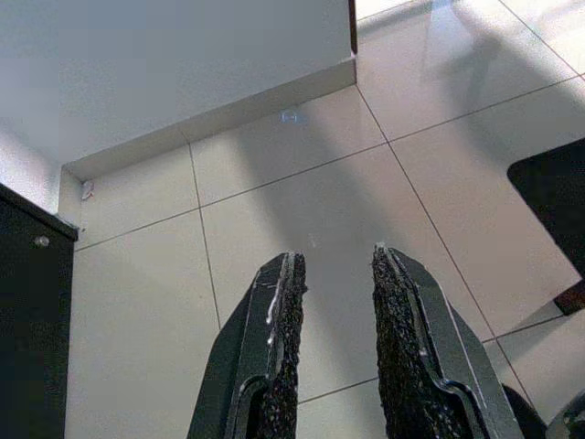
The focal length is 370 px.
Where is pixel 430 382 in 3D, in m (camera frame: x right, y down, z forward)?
(0.025, 0.030, 0.066)

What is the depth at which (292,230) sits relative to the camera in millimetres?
943

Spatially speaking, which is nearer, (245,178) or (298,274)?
(298,274)

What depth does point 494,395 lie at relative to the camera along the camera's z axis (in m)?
0.062

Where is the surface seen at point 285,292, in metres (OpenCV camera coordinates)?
(-0.002, 0.018, 0.088)

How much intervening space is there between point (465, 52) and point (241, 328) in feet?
4.154

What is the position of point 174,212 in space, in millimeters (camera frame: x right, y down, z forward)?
(-329, -13, 1026)

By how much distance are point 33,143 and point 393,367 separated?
1168 millimetres

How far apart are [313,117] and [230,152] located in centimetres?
26.4

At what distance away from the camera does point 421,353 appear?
0.226 feet

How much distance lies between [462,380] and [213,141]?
1.126 meters

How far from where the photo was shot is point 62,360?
860mm

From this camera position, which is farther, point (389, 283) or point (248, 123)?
point (248, 123)

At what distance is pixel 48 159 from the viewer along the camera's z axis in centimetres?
101.8

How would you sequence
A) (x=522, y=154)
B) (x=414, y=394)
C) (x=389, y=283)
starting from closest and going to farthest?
(x=414, y=394)
(x=389, y=283)
(x=522, y=154)

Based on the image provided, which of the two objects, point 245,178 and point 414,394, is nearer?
point 414,394

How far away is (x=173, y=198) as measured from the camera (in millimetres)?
1047

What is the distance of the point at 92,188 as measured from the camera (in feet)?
3.637

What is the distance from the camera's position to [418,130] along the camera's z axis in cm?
100.5

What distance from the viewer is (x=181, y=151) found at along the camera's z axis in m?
1.127

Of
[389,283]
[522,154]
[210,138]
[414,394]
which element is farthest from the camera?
[210,138]

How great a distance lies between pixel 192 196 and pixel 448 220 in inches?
26.61

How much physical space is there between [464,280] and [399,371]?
2.722 ft
